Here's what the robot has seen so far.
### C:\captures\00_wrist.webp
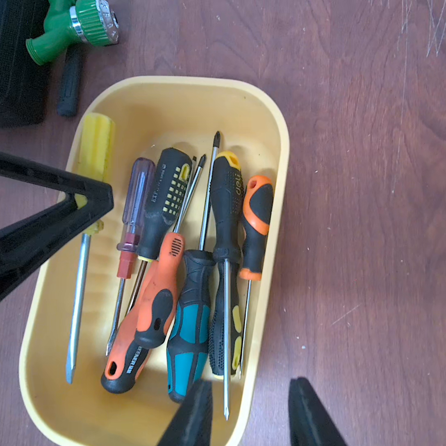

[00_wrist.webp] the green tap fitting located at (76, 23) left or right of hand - Left.
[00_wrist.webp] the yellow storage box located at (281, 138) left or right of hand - Right.
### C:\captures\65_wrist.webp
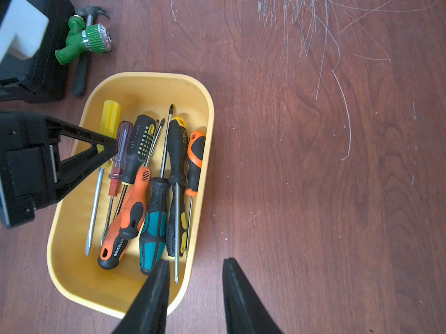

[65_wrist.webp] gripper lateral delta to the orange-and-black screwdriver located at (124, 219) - Left 8.6 centimeters.
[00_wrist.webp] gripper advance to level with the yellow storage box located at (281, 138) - 12.6 centimeters.
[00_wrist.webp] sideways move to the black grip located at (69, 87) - Left 19.4 centimeters.
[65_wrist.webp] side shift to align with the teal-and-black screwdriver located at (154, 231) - Left 5.3 centimeters.
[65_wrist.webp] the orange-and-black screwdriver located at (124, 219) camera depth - 21.7 centimeters.
